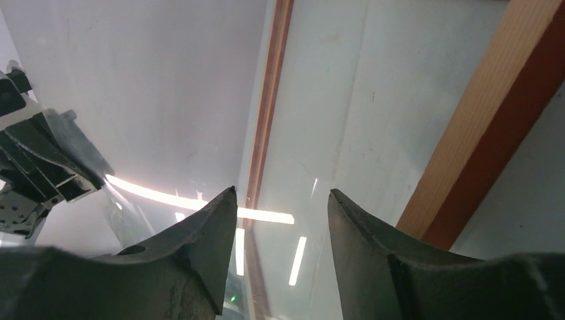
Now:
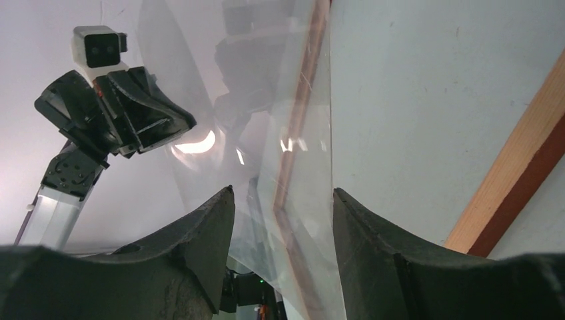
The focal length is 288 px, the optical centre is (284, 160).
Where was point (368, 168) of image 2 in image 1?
[307, 212]
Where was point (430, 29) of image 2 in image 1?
[354, 85]
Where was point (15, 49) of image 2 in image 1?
out of view
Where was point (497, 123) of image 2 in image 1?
[398, 205]
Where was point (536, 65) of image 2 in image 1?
[427, 154]
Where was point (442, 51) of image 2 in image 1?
[361, 111]
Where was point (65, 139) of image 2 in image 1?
hidden
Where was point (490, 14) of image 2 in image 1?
[397, 86]
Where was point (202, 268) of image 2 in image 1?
on the gripper
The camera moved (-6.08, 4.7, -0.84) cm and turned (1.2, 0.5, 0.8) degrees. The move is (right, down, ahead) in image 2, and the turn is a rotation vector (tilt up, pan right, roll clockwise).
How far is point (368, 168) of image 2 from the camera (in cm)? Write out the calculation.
Same point in image 1: (307, 212)
Lens distortion: small
Without the rotation = (307, 212) rotated by (-1.2, -0.5, -0.8) degrees = (305, 218)
Shift in x = 305 − 368 = -63 px
Pixels from centre = 305 − 284 = 21 px
Depth = (focal length × move right − pixels from centre × move ahead) ÷ shift = (288 × (-6.08) − 21 × (-0.84)) ÷ (-63) = (-1751.04 − (-17.64)) ÷ (-63) = -1733.4 ÷ (-63) = 27.5 cm
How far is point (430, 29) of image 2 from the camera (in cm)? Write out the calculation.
Same point in image 1: (354, 85)
Lens distortion: small
Without the rotation = (354, 85) rotated by (-1.2, -0.5, -0.8) degrees = (350, 91)
Shift in x = 350 − 430 = -80 px
Pixels from centre = 350 − 284 = 66 px
Depth = (focal length × move right − pixels from centre × move ahead) ÷ shift = (288 × (-6.08) − 66 × (-0.84)) ÷ (-80) = (-1751.04 − (-55.44)) ÷ (-80) = -1695.6 ÷ (-80) = 21.2 cm
